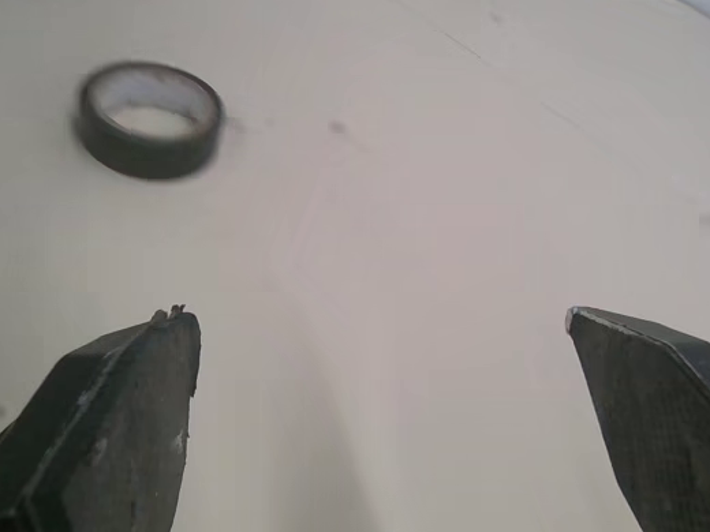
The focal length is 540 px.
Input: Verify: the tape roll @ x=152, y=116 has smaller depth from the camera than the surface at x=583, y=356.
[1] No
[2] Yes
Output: 1
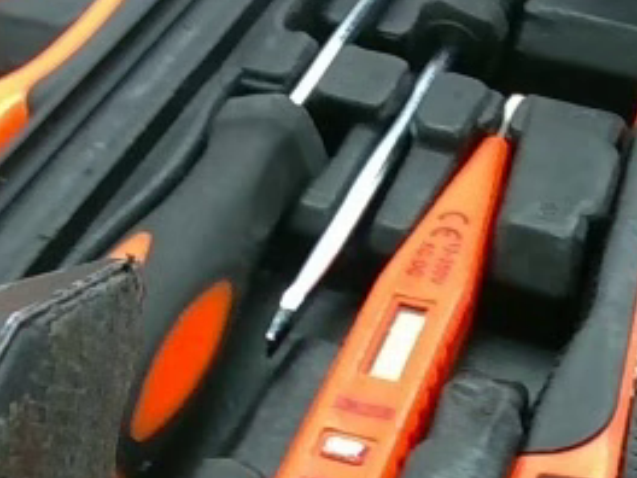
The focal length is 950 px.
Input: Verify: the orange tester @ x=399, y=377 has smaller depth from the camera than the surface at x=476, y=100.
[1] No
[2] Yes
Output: 2
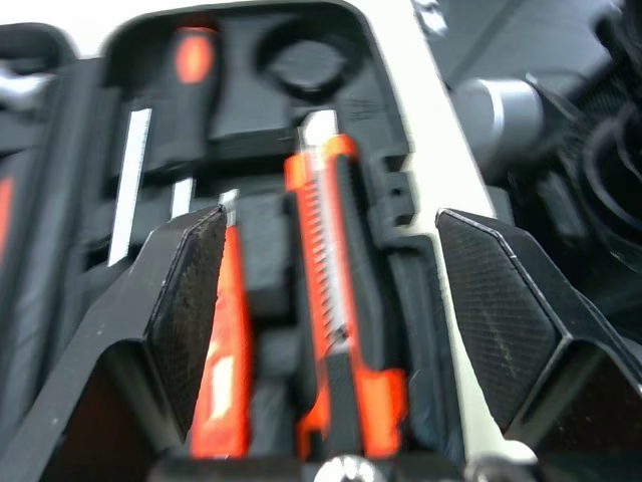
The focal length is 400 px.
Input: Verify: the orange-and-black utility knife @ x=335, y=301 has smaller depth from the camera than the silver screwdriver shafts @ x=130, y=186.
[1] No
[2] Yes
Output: 2
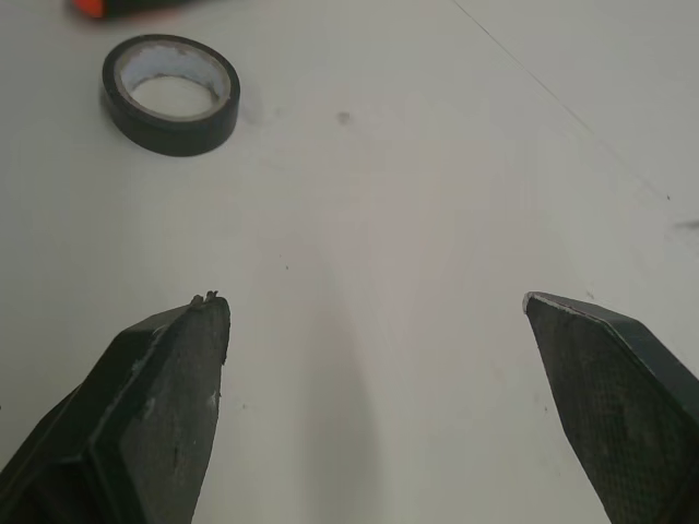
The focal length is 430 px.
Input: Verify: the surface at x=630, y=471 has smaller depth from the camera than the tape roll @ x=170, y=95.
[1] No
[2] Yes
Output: 2
